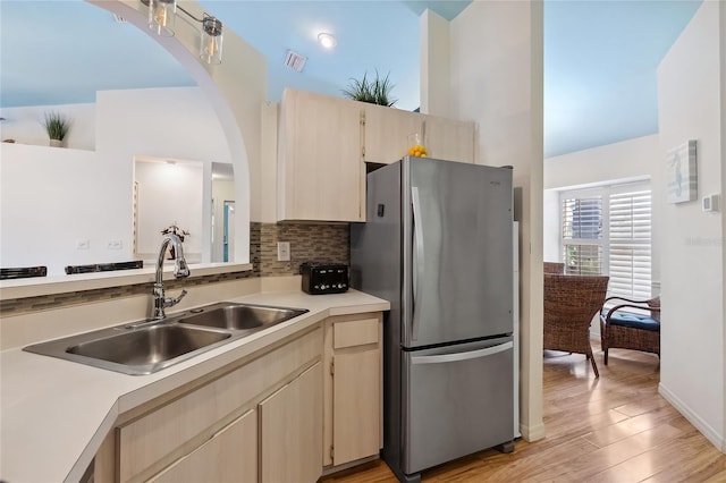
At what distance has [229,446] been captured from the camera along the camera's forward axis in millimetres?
1084

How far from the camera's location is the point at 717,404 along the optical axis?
201cm

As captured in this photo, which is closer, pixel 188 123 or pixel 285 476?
pixel 285 476

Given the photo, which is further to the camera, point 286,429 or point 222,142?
point 222,142

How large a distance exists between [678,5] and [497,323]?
253 centimetres

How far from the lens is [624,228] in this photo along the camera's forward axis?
4.29 m

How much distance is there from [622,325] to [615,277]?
1260 mm

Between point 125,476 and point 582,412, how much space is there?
9.21ft

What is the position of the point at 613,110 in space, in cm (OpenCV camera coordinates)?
(276, -145, 365)

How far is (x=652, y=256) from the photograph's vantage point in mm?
3969

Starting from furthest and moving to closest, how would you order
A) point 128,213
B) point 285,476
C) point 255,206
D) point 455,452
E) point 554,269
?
point 554,269 → point 128,213 → point 255,206 → point 455,452 → point 285,476

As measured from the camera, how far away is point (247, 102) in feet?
7.04

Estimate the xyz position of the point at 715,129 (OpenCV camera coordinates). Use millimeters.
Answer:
(2178, -691, 2047)

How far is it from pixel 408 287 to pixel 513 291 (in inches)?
30.2

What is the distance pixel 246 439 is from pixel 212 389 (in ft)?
0.92

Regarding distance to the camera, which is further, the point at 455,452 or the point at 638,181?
the point at 638,181

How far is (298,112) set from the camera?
1.97 metres

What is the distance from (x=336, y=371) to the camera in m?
1.69

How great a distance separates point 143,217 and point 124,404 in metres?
4.37

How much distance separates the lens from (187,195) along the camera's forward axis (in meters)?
4.55

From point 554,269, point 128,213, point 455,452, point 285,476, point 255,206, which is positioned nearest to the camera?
point 285,476

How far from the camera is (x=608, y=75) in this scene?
311 centimetres

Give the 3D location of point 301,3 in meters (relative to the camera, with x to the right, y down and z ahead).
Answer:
(-0.48, -1.83, 2.55)
